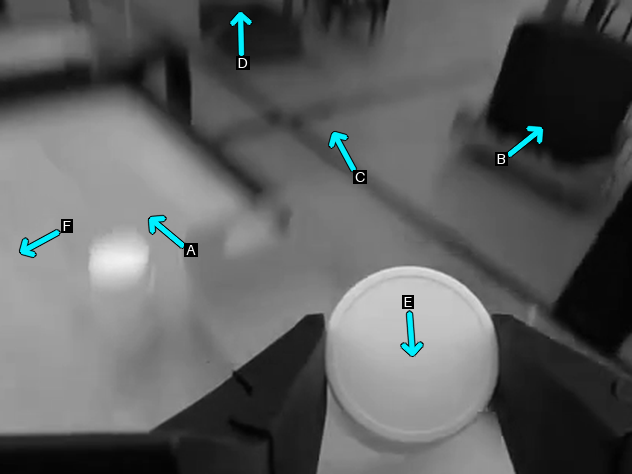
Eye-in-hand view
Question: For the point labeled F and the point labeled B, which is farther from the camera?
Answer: The point labeled B.

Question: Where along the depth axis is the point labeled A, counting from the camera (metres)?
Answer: Roughly 0.499 metres.

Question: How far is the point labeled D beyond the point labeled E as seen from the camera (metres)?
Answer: Roughly 2.830 metres.

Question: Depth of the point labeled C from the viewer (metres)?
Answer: Roughly 2.456 metres.

